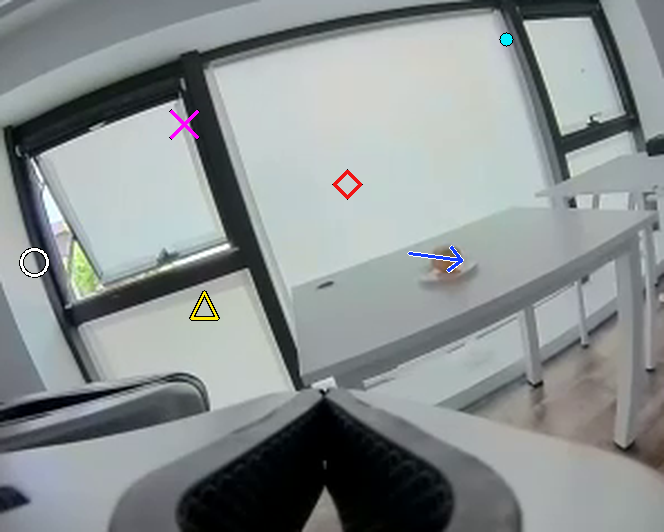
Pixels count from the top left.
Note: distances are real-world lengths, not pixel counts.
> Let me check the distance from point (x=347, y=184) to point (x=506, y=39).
1.20 m.
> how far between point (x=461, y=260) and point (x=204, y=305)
1.08 m.
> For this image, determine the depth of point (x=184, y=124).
1.27 m.
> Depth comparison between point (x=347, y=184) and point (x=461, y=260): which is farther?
Point (x=347, y=184).
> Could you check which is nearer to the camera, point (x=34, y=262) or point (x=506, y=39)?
Point (x=34, y=262).
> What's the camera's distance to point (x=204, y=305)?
1.40 m.
